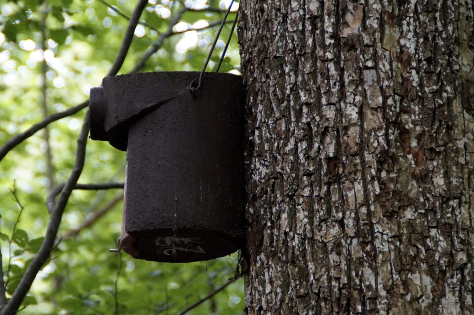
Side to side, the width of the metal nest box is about 6.4 in.
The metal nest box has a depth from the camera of 40.9 in.
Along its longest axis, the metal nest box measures 10.2 in.
